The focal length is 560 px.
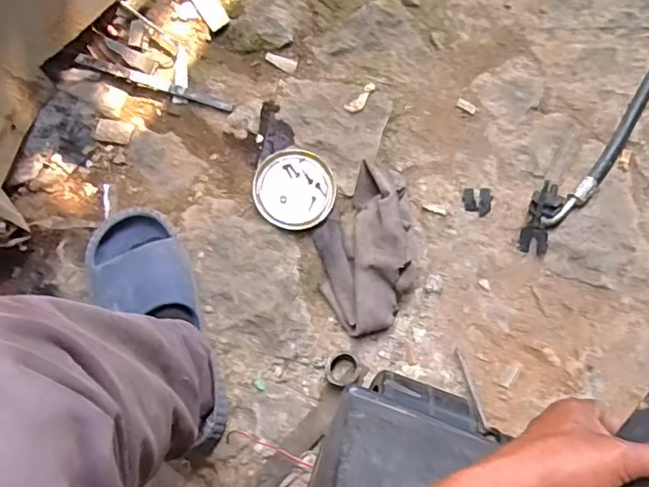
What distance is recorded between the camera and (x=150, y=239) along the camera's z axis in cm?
67.1

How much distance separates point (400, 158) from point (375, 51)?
0.499 ft

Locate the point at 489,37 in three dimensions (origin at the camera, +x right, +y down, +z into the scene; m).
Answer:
(0.230, -0.287, 0.785)

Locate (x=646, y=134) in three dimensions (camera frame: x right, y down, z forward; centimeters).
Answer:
(44.1, -14.9, 77.8)

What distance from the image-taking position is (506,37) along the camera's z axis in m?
0.795

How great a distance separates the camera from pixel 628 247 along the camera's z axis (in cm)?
74.2

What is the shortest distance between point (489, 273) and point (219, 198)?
0.364 metres

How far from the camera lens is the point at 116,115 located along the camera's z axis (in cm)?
74.4

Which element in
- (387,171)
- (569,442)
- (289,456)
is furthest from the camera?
(387,171)

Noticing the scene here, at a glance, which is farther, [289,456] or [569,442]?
[289,456]

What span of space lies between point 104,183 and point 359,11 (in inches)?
16.25

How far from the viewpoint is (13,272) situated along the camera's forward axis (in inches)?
27.10

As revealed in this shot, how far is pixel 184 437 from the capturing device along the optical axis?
464 millimetres

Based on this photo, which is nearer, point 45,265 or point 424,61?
point 45,265

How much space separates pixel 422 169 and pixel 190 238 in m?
0.316

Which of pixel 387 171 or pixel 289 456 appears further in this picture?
pixel 387 171

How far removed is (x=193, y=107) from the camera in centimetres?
75.4

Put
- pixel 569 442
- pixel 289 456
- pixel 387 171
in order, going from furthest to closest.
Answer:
pixel 387 171
pixel 289 456
pixel 569 442

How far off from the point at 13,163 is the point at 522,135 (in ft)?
2.184

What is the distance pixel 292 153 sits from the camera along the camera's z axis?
72.5 cm

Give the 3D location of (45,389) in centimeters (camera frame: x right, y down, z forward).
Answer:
(-10.0, 5.2, 20.1)

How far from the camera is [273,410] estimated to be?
2.232 ft

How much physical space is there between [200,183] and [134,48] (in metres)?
0.208
